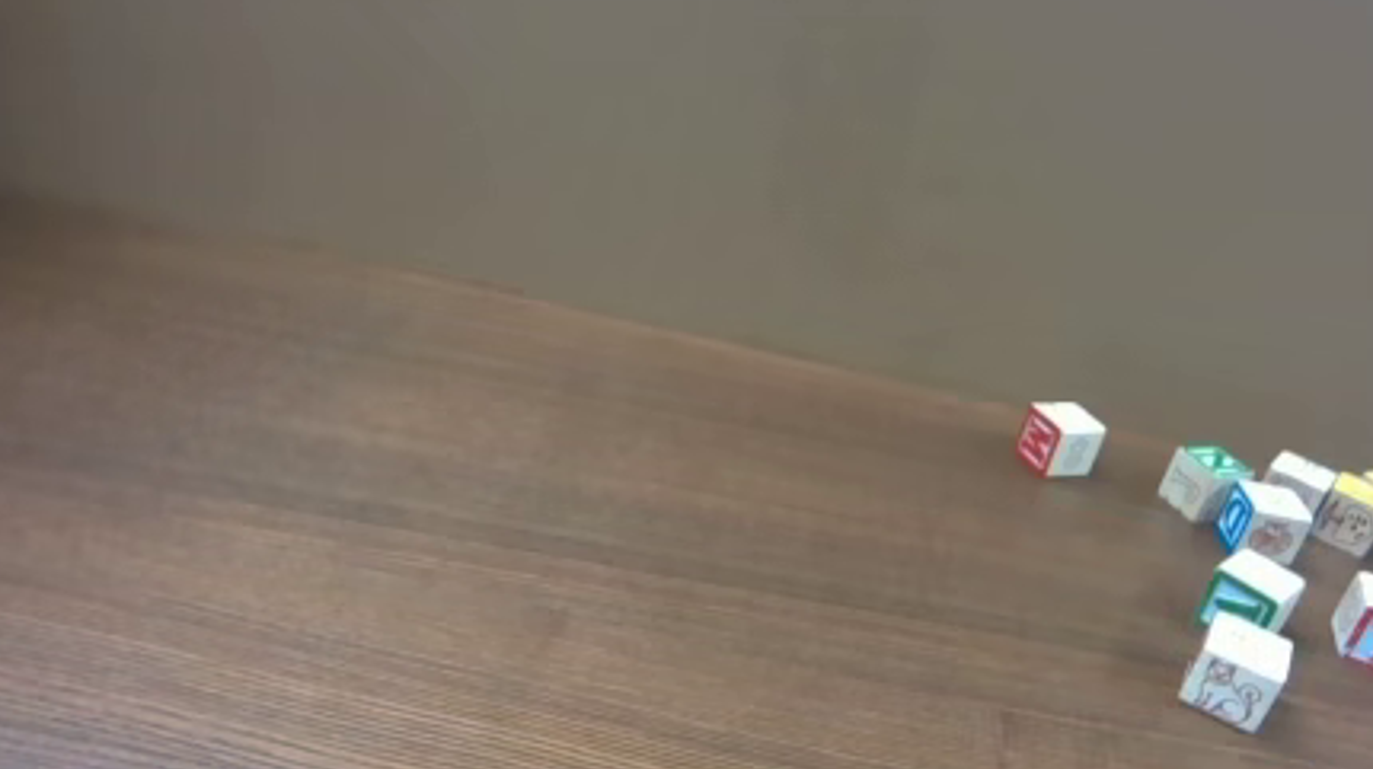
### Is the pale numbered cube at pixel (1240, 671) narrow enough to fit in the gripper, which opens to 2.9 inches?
yep

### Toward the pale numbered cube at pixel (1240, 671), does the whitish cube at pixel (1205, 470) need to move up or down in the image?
down

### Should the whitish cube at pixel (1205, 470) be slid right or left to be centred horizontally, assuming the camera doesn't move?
left

